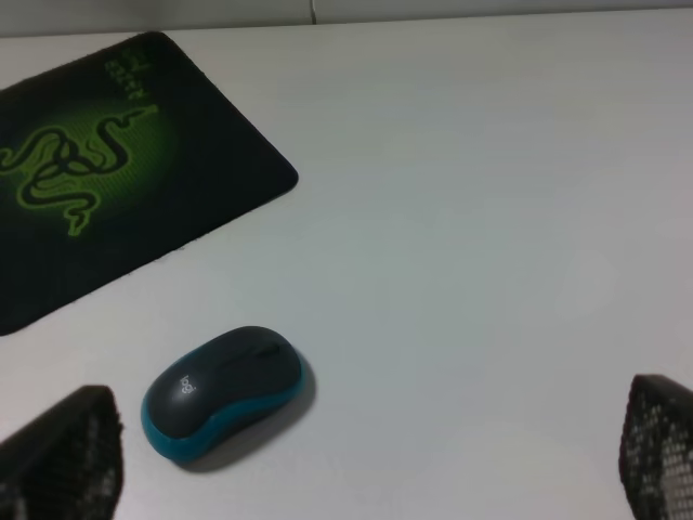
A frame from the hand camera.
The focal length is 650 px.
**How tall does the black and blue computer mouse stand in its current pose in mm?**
Around 38 mm.

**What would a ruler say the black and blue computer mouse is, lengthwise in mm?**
Around 97 mm.

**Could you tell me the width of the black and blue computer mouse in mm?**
Around 53 mm.

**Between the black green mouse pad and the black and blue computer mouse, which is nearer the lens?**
The black and blue computer mouse.

